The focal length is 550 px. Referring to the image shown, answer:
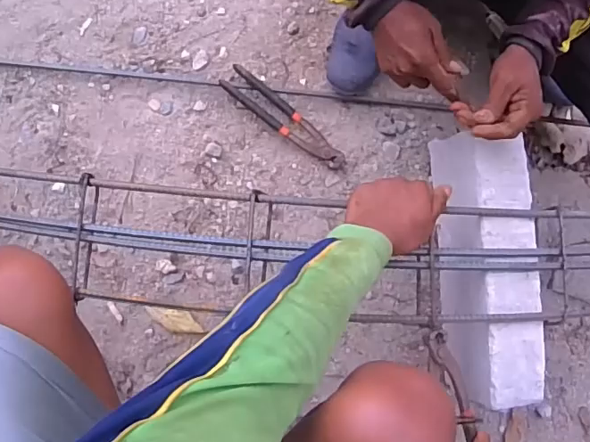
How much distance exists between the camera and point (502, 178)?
0.633 metres

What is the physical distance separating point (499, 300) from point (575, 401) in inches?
13.36

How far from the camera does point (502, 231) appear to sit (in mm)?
630

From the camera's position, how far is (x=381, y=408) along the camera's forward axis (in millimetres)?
370

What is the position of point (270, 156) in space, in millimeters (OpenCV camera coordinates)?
(-38, -97, 824)

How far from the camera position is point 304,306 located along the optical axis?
0.400 metres

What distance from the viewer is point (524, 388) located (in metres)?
0.595

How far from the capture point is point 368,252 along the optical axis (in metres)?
0.493

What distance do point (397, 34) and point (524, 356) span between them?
41.3 cm

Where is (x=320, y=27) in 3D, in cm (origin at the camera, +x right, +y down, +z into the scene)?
(4.1, -31.9, 86.4)

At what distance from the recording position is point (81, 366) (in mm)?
396

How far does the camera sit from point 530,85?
1.821 ft

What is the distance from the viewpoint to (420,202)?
58.0 centimetres

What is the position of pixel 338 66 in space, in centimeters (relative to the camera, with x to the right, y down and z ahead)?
(6.9, -24.7, 85.5)

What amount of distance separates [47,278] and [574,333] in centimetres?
76.3
